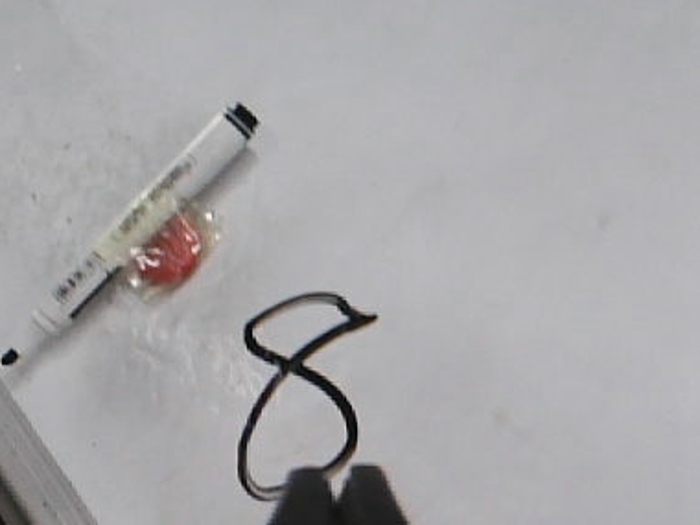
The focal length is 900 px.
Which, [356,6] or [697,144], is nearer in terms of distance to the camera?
[697,144]

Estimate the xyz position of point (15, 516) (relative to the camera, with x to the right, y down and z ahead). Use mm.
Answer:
(-128, 97, 344)

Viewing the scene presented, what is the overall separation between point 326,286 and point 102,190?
0.397 feet

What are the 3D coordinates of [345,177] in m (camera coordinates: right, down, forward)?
(-0.002, -0.033, 0.354)

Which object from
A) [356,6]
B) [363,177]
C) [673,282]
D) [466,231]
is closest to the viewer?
[673,282]

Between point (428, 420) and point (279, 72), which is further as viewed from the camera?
point (279, 72)

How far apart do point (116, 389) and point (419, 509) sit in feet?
0.43

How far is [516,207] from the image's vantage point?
0.32 metres

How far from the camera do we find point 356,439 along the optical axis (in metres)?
0.31

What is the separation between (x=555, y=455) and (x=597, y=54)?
0.15m

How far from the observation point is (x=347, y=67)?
375mm

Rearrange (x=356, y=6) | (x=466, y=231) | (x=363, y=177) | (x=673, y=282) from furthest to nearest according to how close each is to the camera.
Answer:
1. (x=356, y=6)
2. (x=363, y=177)
3. (x=466, y=231)
4. (x=673, y=282)

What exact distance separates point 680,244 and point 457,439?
97 millimetres

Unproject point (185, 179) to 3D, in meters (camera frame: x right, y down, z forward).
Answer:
(-0.066, -0.033, 0.362)

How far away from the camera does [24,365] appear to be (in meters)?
0.37

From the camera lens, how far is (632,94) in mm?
326

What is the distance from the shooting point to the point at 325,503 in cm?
9.9

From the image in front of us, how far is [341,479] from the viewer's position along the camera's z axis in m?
0.10

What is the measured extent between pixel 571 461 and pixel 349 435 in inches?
2.96

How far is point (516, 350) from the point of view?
303 millimetres

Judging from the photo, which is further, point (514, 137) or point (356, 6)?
point (356, 6)

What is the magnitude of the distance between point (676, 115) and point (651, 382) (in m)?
0.10

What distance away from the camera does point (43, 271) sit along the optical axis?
0.39 metres
